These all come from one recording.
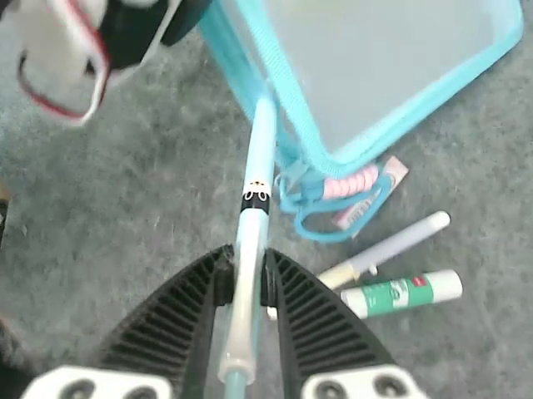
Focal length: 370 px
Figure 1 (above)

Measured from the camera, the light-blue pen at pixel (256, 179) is 0.152 meters away.
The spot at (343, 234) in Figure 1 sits 0.240 meters from the camera.
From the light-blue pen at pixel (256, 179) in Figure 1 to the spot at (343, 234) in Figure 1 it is 0.106 meters.
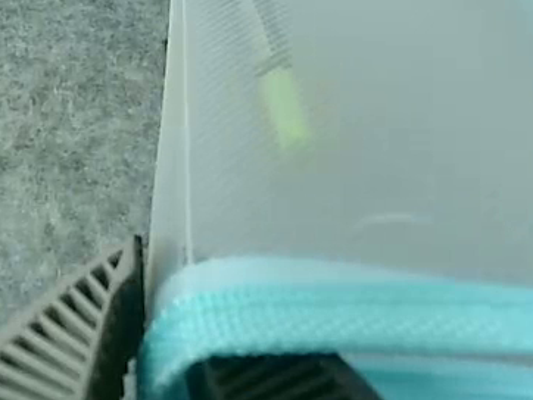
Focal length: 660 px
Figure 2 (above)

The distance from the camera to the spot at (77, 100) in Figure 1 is 0.235 meters.
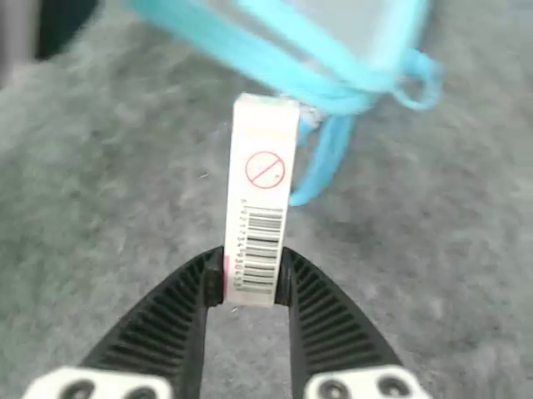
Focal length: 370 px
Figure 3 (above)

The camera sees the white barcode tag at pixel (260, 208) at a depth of 0.109 meters.
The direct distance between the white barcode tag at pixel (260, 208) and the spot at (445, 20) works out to 0.177 meters.
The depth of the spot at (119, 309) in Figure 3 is 0.210 meters.
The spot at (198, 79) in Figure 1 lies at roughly 0.244 meters from the camera.
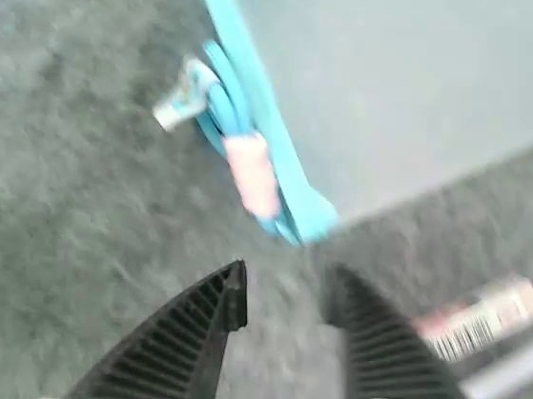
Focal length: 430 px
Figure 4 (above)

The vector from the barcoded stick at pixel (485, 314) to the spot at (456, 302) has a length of 0.016 meters.
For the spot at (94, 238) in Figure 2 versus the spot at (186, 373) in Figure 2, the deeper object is the spot at (94, 238) in Figure 2.
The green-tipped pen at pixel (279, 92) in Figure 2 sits 0.167 meters from the camera.
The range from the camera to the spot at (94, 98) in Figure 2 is 0.194 meters.
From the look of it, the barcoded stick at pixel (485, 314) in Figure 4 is 0.188 meters from the camera.
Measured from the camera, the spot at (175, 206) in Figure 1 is 0.247 meters away.
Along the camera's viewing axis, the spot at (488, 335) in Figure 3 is 0.228 meters out.
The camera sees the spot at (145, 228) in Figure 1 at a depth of 0.245 meters.
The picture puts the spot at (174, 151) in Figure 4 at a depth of 0.191 meters.
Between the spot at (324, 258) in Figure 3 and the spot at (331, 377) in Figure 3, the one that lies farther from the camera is the spot at (324, 258) in Figure 3.
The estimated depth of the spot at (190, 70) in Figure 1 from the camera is 0.243 meters.
